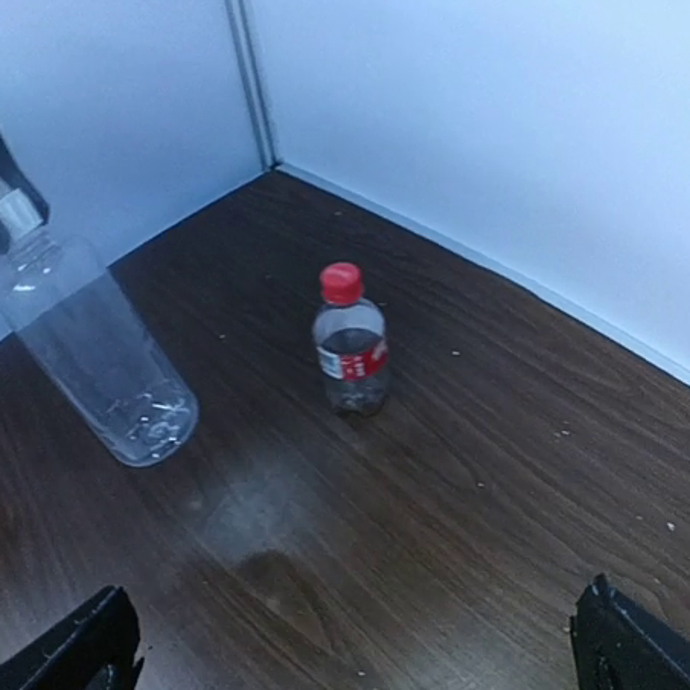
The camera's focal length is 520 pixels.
Would the label seen at [338, 366] need to be moved right to sit directly in line with the unmoving gripper? -> Yes.
Looking at this image, would you say the small bottle seen at [349, 325] sits more than 24 in from the gripper's fingertips in a direct line? -> No.
Is the red cap seen at [343, 290] situated within 6 in of the tips of the gripper's fingers, straight-line? -> No.
Would the gripper's fingertips stop short of the label seen at [338, 366] on a forward move of 10 in? -> Yes.
